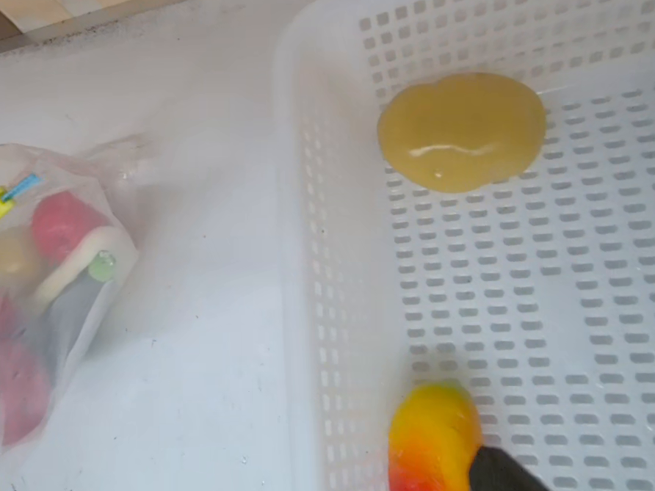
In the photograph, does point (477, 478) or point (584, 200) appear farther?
point (584, 200)

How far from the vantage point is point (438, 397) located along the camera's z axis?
0.294 meters

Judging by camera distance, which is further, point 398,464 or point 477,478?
point 398,464

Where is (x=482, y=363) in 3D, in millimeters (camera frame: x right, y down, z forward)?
(86, 63, 325)

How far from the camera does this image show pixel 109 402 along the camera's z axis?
37.8 centimetres

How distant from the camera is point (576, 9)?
0.990 feet

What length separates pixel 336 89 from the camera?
322mm

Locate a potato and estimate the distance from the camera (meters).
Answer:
(461, 130), 0.305 meters

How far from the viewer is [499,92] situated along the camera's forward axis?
0.309m

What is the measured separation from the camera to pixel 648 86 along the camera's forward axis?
33.9cm

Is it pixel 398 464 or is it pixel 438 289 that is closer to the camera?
pixel 398 464

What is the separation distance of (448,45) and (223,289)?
221 mm

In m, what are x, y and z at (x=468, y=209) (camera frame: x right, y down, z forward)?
(0.086, -0.024, 0.346)

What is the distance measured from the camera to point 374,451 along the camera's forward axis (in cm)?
29.1

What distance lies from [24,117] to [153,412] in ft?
1.105

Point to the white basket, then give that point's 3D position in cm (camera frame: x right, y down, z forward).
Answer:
[531, 27], at (11.5, -12.1, 31.0)

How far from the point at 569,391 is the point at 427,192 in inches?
5.18

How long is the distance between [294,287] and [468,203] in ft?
0.487

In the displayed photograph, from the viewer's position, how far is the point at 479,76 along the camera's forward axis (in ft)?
1.038
